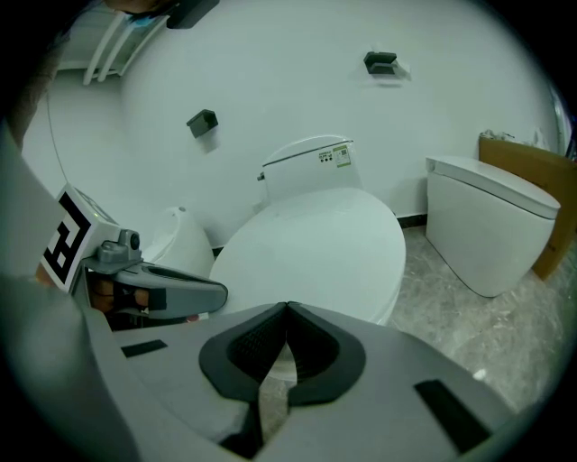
[INFO] the spot at (x=166, y=254) rearward offset from the spot at (x=323, y=149): 17 centimeters
[INFO] camera range to the spot at (x=177, y=134): 75 centimeters
[INFO] sensor-to-spot at (x=311, y=162) distance: 47 centimeters
[INFO] distance from camera to the spot at (x=233, y=161): 81 centimeters
